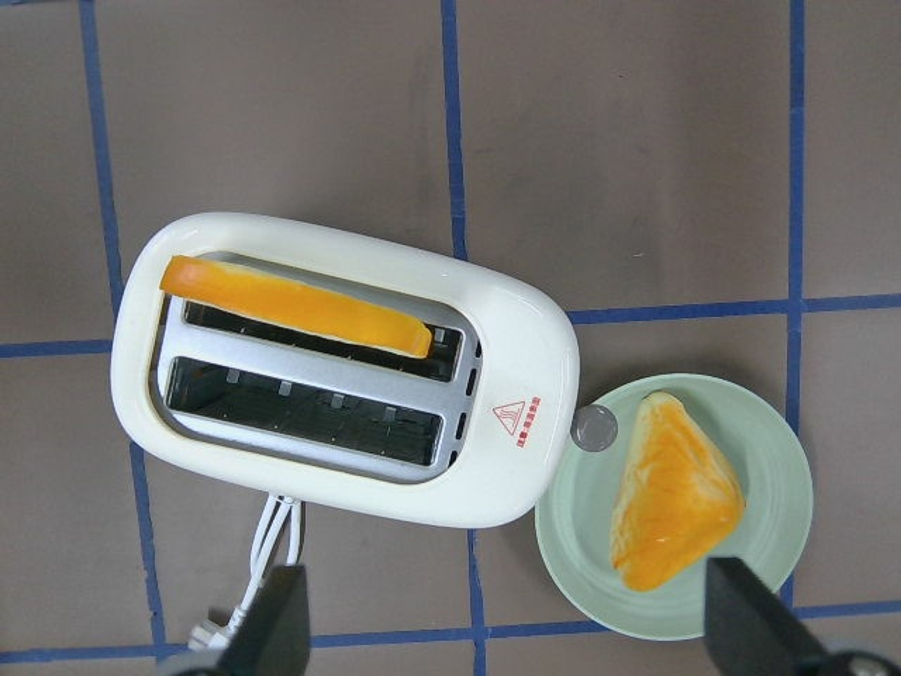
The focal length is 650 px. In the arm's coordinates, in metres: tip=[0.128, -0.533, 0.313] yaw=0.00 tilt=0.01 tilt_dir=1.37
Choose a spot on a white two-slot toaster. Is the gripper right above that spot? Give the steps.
White two-slot toaster: at (448, 437)
Spot straight below the gripper: (479, 436)
Offset right in the picture ≈ -0.015 m
Offset up in the picture ≈ -0.001 m
Picture right, in the arm's axes = (cos(yaw), sin(yaw)) = (cos(0.00), sin(0.00)) = (1.000, 0.000)
Picture up, in the arm's axes = (-sin(yaw), cos(yaw)) = (0.000, 1.000)
Move = offset right * picture right + offset up * picture up = -0.015 * (1.000, 0.000) + (-0.001) * (0.000, 1.000) = (-0.015, -0.001) m
Target = tip + move = (0.128, -0.533) + (-0.015, -0.001) = (0.113, -0.534) m
Distance to move = sqrt((-0.015)^2 + (-0.001)^2) = 0.015 m
Lined up (within 0.02 m)? 0.015 < 0.02, so yes
